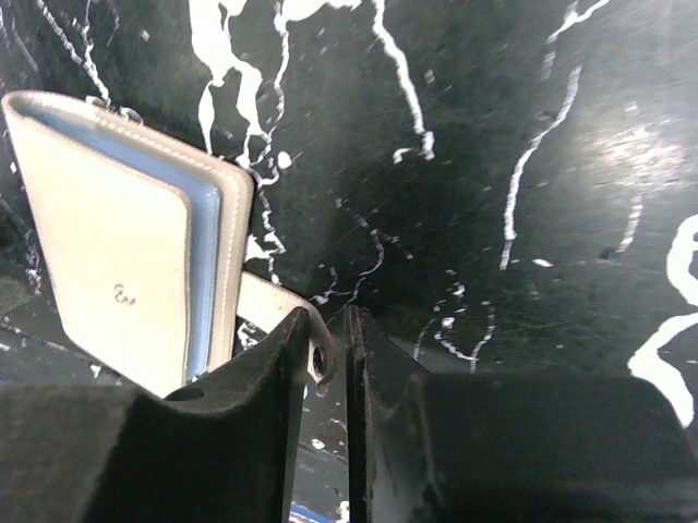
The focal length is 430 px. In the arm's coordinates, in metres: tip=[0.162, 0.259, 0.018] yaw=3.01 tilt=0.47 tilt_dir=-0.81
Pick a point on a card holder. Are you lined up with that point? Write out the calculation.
Card holder: pixel (142, 217)
Where the gripper would land: (332, 305)
Error right in the image ≈ -0.052 m
Error up in the image ≈ 0.035 m
Image right, in the arm's axes = (cos(yaw), sin(yaw)) = (cos(3.01), sin(3.01)) = (-0.991, 0.131)
Image up, in the arm's axes = (-sin(yaw), cos(yaw)) = (-0.131, -0.991)
Move = error right · image right + error up · image up = -0.052 · (-0.991, 0.131) + 0.035 · (-0.131, -0.991) = (0.047, -0.041) m
Target = tip + move = (0.162, 0.259) + (0.047, -0.041) = (0.209, 0.218) m
Length of the move = √(0.047² + (-0.041)²) = 0.062 m
Lined up (within 0.02 m)? 0.062 ≥ 0.02, so no
